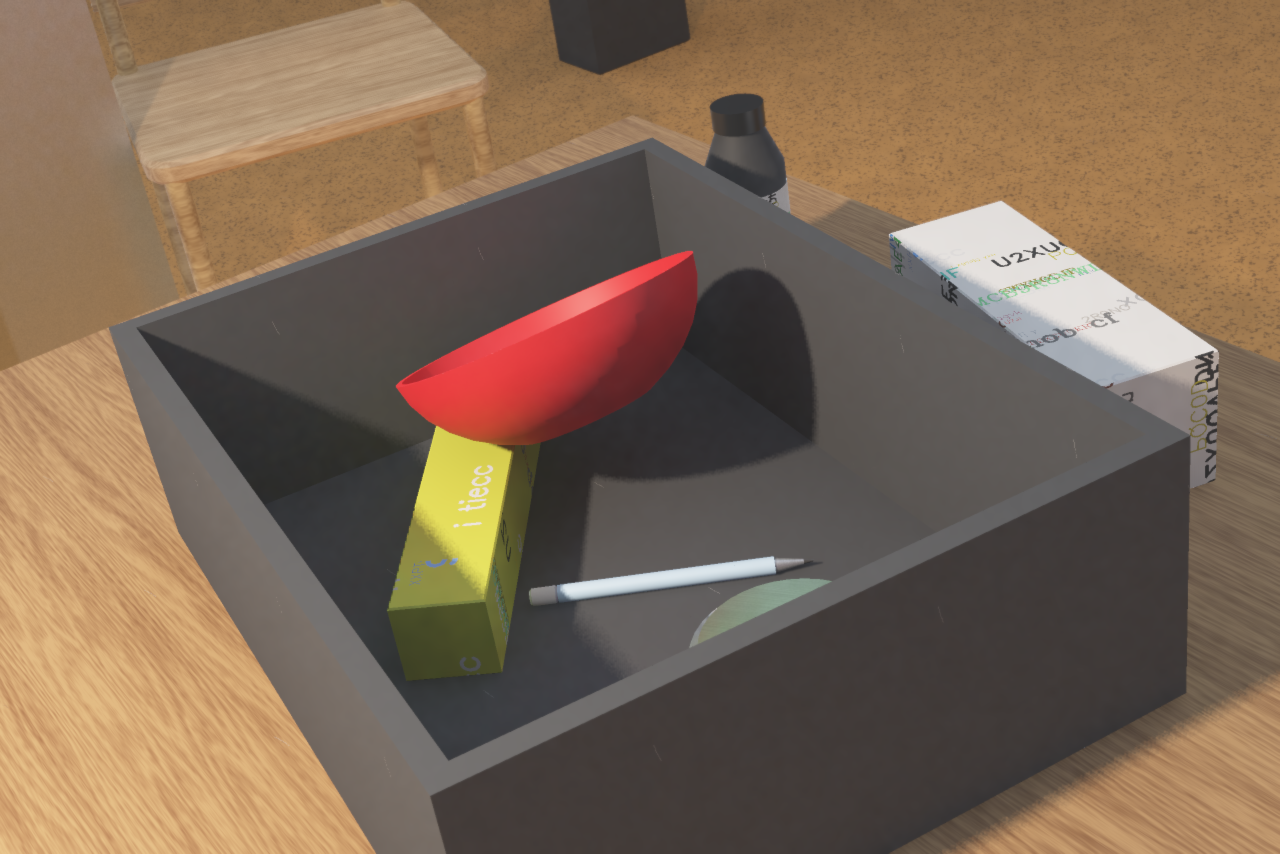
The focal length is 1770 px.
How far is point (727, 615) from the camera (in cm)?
71.9
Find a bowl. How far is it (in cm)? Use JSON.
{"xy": [563, 359], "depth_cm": 76.0}
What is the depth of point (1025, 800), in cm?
66.2
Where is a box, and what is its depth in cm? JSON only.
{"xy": [462, 558], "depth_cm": 77.3}
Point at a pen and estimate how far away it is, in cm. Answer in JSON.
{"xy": [662, 580], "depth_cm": 79.5}
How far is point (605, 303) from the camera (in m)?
0.760
